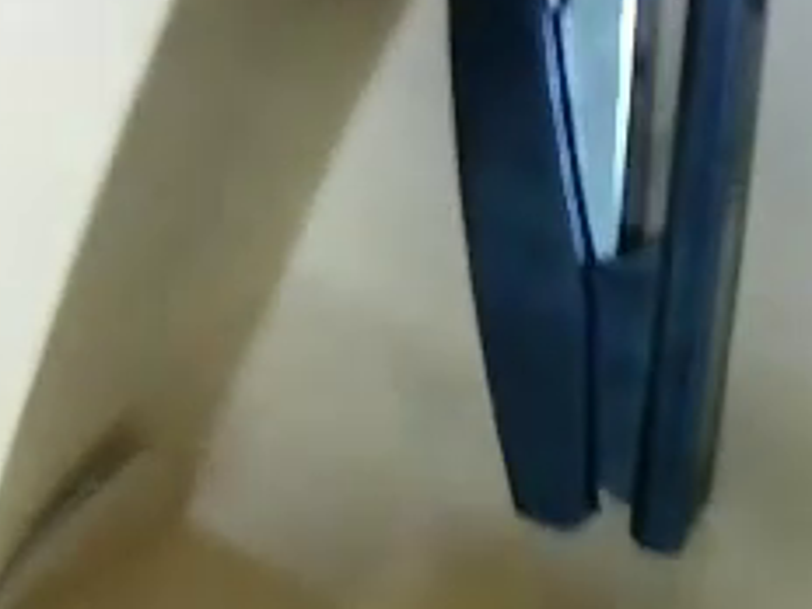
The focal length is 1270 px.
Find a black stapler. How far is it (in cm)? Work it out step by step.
Location: (600, 309)
Opposite edges: (463, 213), (743, 213)
Size in pixels = 743 − 463 = 280 px
Physical size ≈ 4.9 cm
Depth = focal length × physical size / size in pixels = 1270 × 4.9 / 280 = 22.2 cm
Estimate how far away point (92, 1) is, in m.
0.16
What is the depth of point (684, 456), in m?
0.22
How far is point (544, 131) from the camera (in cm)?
21.1
